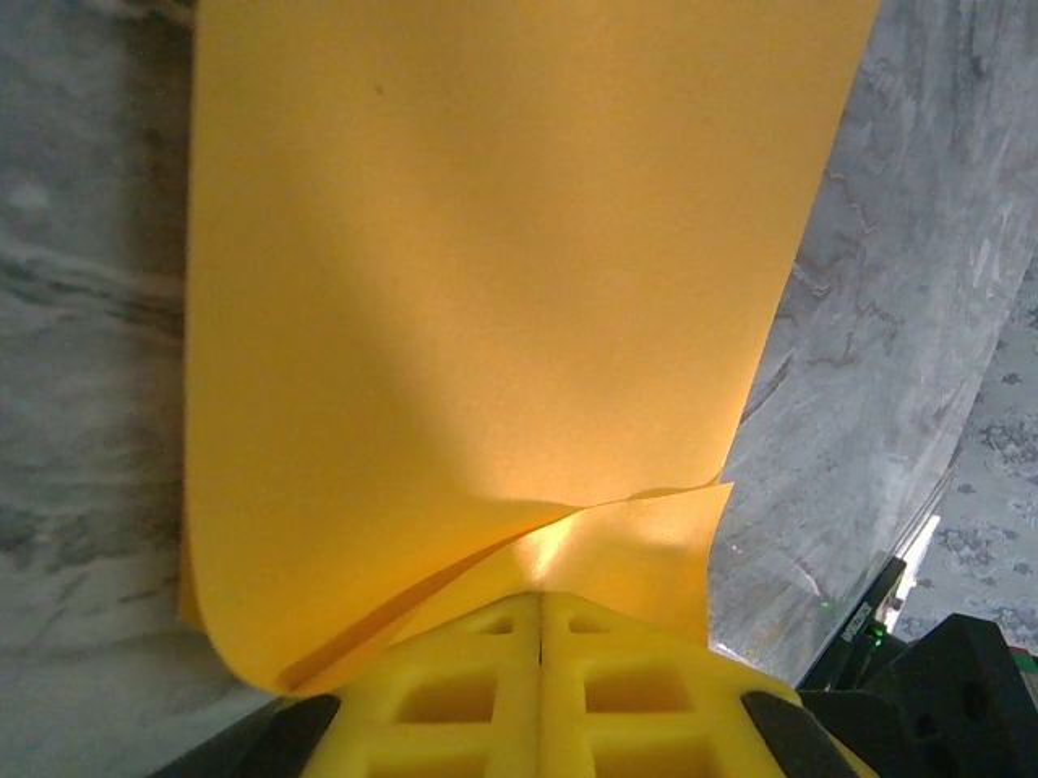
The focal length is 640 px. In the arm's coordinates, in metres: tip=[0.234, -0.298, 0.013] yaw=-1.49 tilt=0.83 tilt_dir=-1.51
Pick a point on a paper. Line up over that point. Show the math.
Paper: pixel (495, 230)
Spot straight below the gripper: (523, 620)
Offset right in the image ≈ -0.004 m
Offset up in the image ≈ 0.059 m
Image right, in the arm's axes = (cos(yaw), sin(yaw)) = (cos(-1.49), sin(-1.49)) = (0.081, -0.997)
Image up, in the arm's axes = (-sin(yaw), cos(yaw)) = (0.997, 0.081)
Move = offset right × image right + offset up × image up = -0.004 × (0.081, -0.997) + 0.059 × (0.997, 0.081) = (0.058, 0.009) m
New position = tip + move = (0.234, -0.298) + (0.058, 0.009) = (0.292, -0.289) m
Length of the move = √(0.058² + 0.009²) = 0.059 m
Lined up already (within 0.02 m)? 0.059 ≥ 0.02, so no
